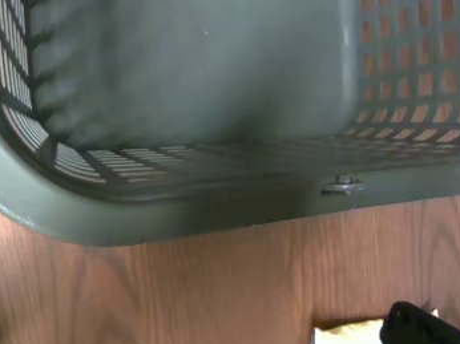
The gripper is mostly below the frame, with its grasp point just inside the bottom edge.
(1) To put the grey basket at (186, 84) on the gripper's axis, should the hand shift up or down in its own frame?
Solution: down
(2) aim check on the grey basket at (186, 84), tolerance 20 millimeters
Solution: nope
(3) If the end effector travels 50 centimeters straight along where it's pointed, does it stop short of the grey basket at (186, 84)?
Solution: nope
